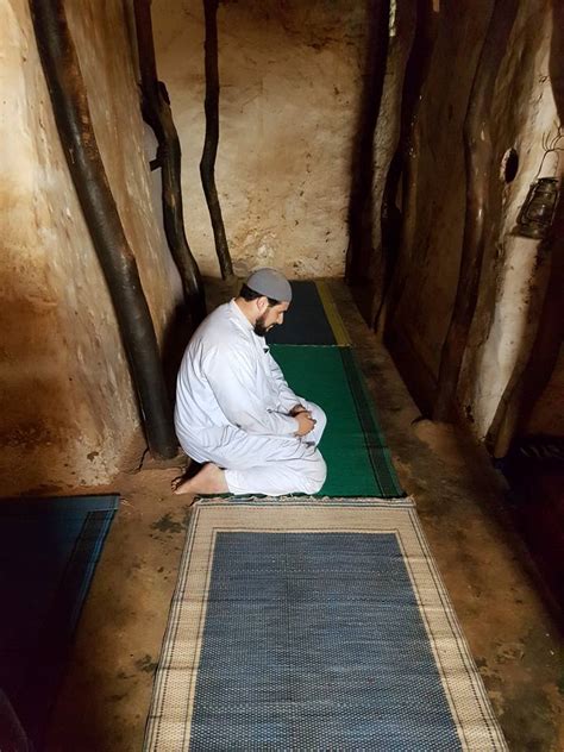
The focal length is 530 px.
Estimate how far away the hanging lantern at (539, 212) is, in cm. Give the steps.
Edge pixels: (549, 176), (528, 238)
Real size ≈ 30.0 cm
Size in pixels = √((549 - 528)² + (238 - 176)²) = 65 px
Depth = focal length · real size / size in pixels = 530 · 30.0 / 65 = 244.6 cm
